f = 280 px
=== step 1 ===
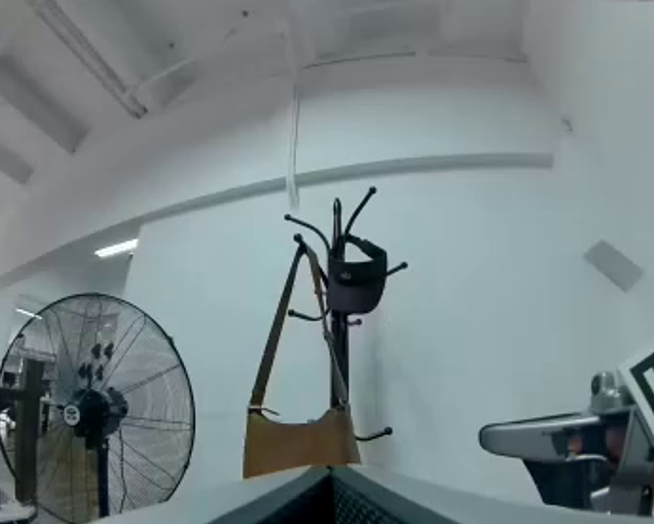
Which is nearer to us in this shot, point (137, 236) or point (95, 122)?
point (137, 236)
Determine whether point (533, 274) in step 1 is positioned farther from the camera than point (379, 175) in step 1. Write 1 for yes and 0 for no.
0
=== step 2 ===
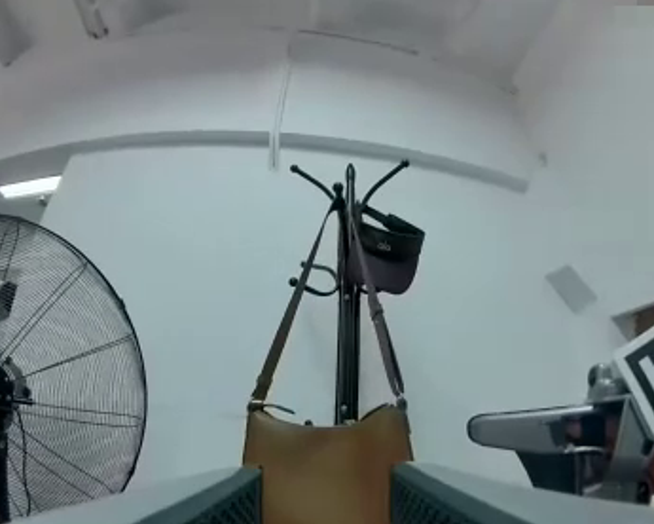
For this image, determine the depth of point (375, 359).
approximately 89cm
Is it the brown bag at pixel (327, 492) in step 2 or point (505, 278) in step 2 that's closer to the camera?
the brown bag at pixel (327, 492) in step 2
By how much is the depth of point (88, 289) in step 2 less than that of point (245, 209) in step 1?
95cm
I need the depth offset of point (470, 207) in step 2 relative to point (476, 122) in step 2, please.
approximately -27cm
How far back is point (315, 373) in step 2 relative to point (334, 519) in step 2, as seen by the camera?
approximately 55cm
